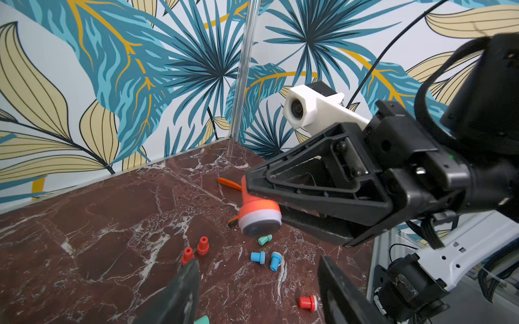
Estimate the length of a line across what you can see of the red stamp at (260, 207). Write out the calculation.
Real span ≈ 2.2 cm
Edge pixels: (242, 205), (280, 210)
Apparent span = √((280 - 242)² + (210 - 205)²) = 38 px
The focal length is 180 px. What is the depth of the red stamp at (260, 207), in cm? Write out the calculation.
Distance = focal length × real span / apparent span = 180 × 2.2 / 38 = 10.4 cm
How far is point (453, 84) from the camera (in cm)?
47.1
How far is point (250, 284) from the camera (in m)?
0.397
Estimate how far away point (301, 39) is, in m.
0.656
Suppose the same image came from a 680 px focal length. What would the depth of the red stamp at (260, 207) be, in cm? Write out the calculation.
Distance = focal length × real span / apparent span = 680 × 2.2 / 38 = 39.4 cm
